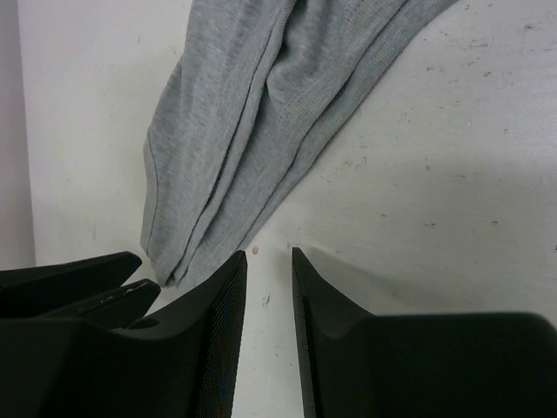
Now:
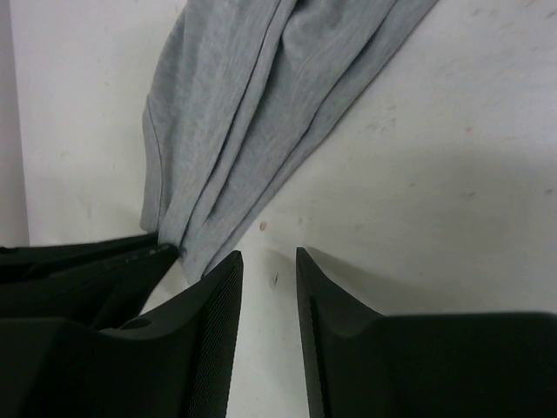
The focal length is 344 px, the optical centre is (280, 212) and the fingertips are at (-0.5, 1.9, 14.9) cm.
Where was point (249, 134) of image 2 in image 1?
[241, 166]
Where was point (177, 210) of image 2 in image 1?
[176, 234]
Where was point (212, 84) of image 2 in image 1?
[208, 120]
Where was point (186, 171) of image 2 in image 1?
[187, 200]
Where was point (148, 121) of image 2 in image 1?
[148, 150]
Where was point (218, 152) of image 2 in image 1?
[214, 183]
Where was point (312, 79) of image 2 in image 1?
[293, 120]
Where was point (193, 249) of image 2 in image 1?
[190, 272]
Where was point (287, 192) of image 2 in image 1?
[279, 216]
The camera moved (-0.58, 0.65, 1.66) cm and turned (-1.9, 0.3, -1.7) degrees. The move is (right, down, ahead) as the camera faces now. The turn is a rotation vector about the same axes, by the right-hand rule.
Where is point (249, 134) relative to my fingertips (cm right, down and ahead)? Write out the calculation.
Match in image 1: (241, 166)
Lens distortion: small
With the camera's turn undone = (241, 166) rotated by (1.9, -0.3, 1.7) degrees = (241, 153)
Parallax in y = 153 - 134 = 19 px
Pixels from centre = 153 - 212 = -59 px
Depth = (focal length * move down - pixels from centre * move ahead) / parallax = (344 * 0.65 - (-59) * 1.66) / 19 = (223.6 - (-97.94)) / 19 = 321.54 / 19 = 16.9 cm
Right of the camera = (x - centre x) * depth / focal length = (249 - 280) * 16.9 / 344 = -1.5 cm
Down from the camera = (y - centre y) * depth / focal length = (134 - 212) * 16.9 / 344 = -3.8 cm
From the fingertips = (right, down, depth) - fingertips = (-1.5, -3.8, 16.9) - (-0.5, 1.9, 14.9) = (-1.0, -5.7, 2.0) cm
Would the fingertips close on that exact spot? no
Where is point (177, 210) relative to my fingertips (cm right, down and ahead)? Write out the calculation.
Match in image 1: (176, 234)
Lens distortion: small
With the camera's turn undone = (176, 234) rotated by (1.9, -0.3, 1.7) degrees = (174, 219)
Parallax in y = 219 - 210 = 9 px, too small to triangulate
Depth by eye ~ 21.1 cm
Right of the camera = (x - centre x) * depth / focal length = (177 - 280) * 21.1 / 344 = -6.3 cm
Down from the camera = (y - centre y) * depth / focal length = (210 - 212) * 21.1 / 344 = -0.1 cm
From the fingertips = (right, down, depth) - fingertips = (-6.3, -0.1, 21.1) - (-0.5, 1.9, 14.9) = (-5.8, -2.0, 6.2) cm
Would the fingertips close on that exact spot? no
